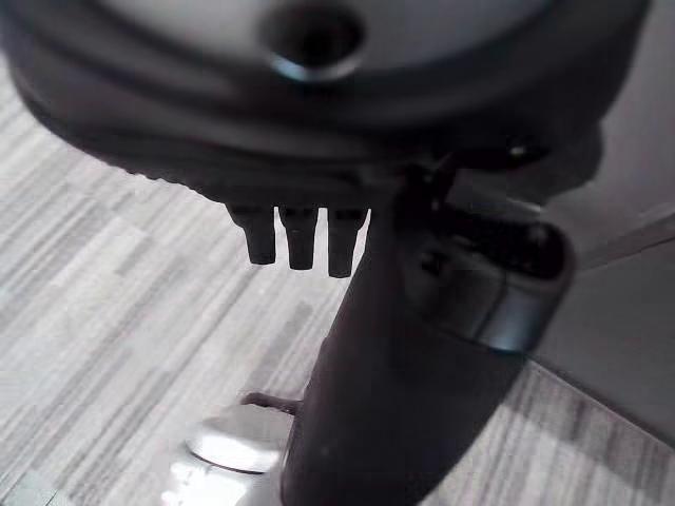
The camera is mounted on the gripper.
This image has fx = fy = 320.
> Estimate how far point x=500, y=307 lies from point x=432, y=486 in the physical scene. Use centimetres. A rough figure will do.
Measured in 3D, the distance from point x=432, y=486 to point x=500, y=307 is 6 cm.
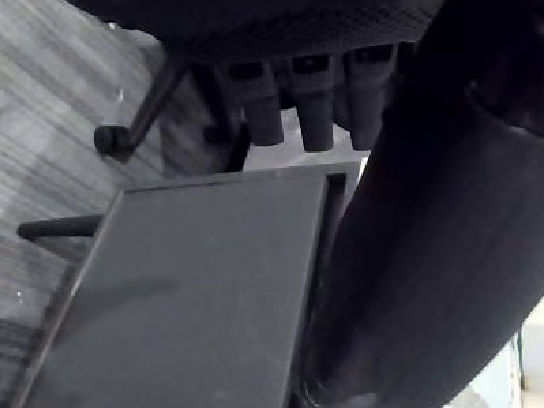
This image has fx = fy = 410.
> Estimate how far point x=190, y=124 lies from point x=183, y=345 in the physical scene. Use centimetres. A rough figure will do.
Measured in 3D, the distance from point x=183, y=345 to point x=190, y=124 is 72 cm.
